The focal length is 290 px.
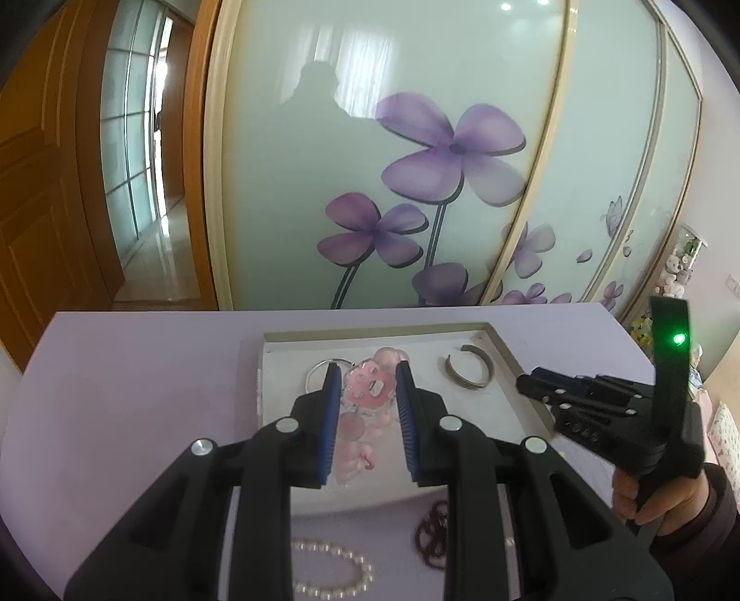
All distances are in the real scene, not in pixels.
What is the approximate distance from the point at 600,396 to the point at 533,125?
727 millimetres

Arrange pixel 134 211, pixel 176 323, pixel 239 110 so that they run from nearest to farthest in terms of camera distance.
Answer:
pixel 176 323 < pixel 239 110 < pixel 134 211

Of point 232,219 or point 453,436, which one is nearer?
point 453,436

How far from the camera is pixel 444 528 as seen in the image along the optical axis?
17.7 cm

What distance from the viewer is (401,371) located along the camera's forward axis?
4.45 inches

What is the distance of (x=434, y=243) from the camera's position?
0.756 meters

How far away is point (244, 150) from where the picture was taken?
0.488 metres

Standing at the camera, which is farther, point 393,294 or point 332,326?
point 393,294

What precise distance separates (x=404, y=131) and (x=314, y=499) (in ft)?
2.142

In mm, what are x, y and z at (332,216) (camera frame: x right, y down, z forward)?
(-85, -200, 639)

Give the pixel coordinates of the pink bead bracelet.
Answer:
(367, 387)

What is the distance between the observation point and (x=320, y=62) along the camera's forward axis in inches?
15.93

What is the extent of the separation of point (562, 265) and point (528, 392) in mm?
1094

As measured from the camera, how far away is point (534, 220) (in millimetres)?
816

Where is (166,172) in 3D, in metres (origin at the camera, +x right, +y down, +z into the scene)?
(-2.307, -1.473, 2.381)

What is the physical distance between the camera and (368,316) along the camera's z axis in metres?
0.385

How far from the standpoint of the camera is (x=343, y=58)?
407mm

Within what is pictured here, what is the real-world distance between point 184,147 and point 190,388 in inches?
18.80
